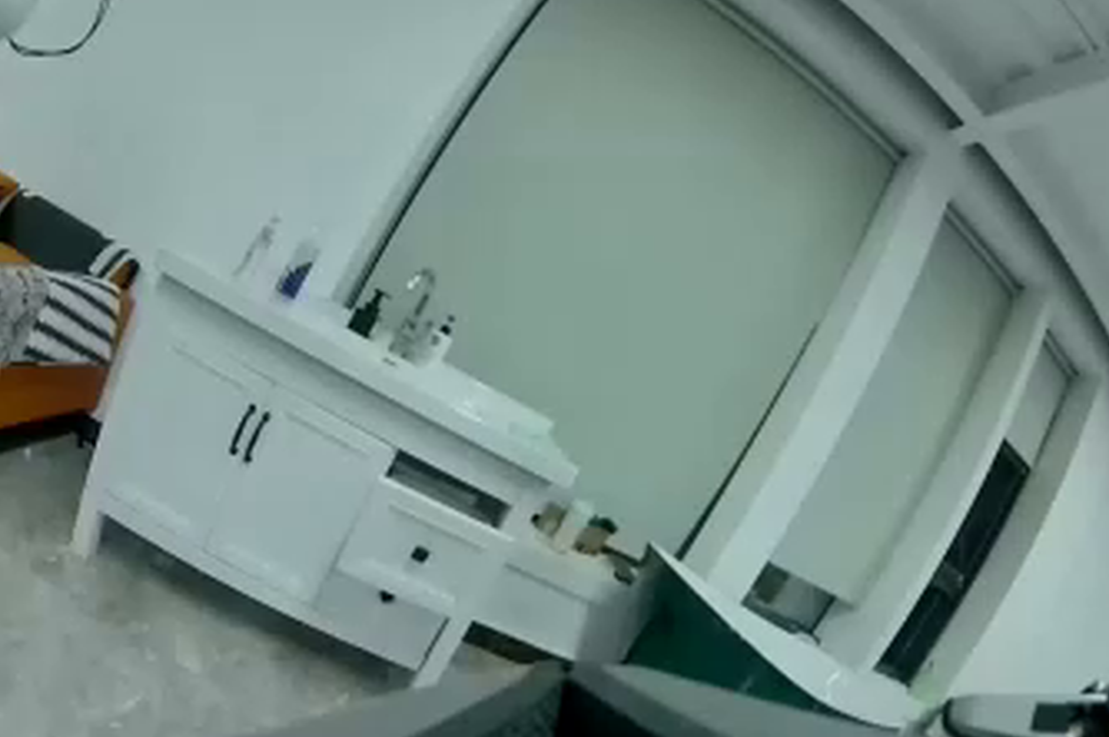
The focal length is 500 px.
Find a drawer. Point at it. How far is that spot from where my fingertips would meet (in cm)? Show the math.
Where the fingertips would meet: pixel (607, 654), depth ≈ 11.0 cm
Drawer: pixel (410, 549), depth ≈ 92.9 cm
Ahead = object depth - fingertip depth = 92.9 - 11.0 = 81.9 cm
Right of the fingertips ≈ -32.4 cm
Down from the fingertips ≈ 18.8 cm
Straight-line distance = √(ahead² + right² + down²) = √(81.9² + (-32.4)² + 18.8²) = 90.1 cm
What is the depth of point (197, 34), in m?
1.13
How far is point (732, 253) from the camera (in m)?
1.79
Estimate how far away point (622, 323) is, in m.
1.76
